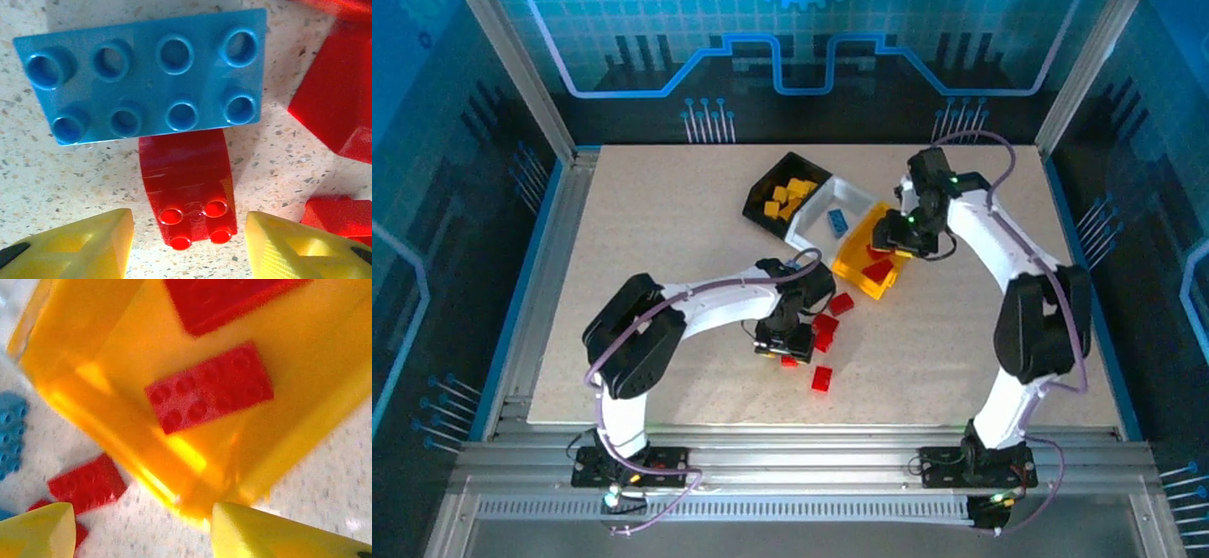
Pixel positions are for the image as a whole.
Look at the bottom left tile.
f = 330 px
Relative to the claw's center line in the wrist camera, how far up or down is the yellow-orange container at x=111, y=317?
Answer:
Move 0.028 m up.
how far forward along the gripper's axis is the yellow-orange container at x=111, y=317 relative to the finger tips
Answer:
It's 0.127 m.
The yellow-orange container at x=111, y=317 sideways from the fingers: how far?
Answer:
0.017 m left, more or less.
